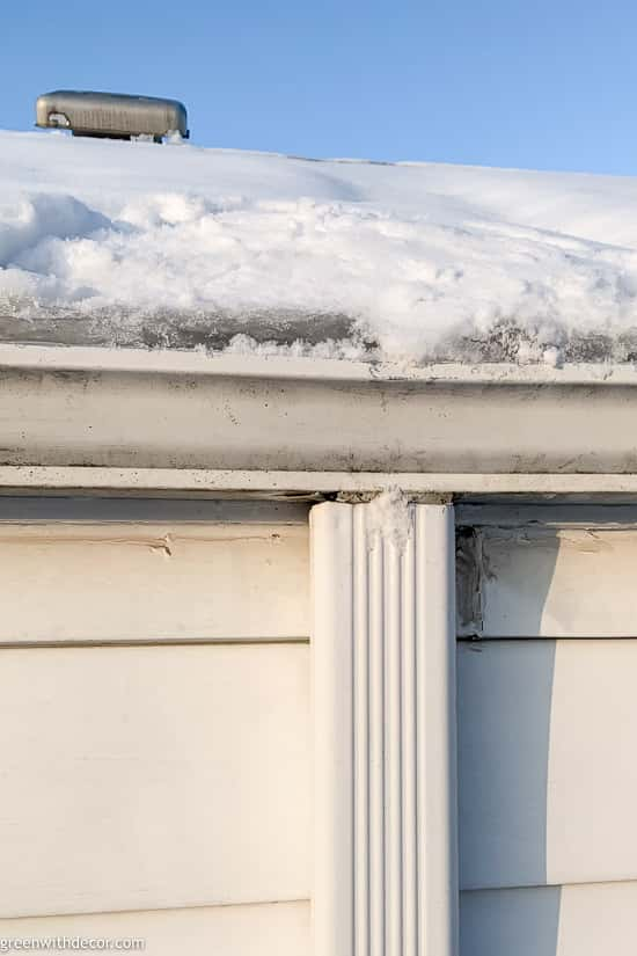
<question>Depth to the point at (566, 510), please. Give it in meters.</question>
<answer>Around 1.547 meters.</answer>
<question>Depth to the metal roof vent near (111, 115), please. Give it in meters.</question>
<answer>Around 3.532 meters.</answer>
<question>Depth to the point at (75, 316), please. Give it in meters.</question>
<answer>Around 1.440 meters.</answer>
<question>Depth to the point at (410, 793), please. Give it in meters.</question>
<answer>Around 1.494 meters.</answer>
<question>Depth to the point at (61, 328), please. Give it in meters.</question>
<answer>Around 1.432 meters.</answer>
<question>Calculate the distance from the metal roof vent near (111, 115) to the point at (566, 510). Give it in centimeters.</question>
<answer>Around 239.1 centimeters.</answer>
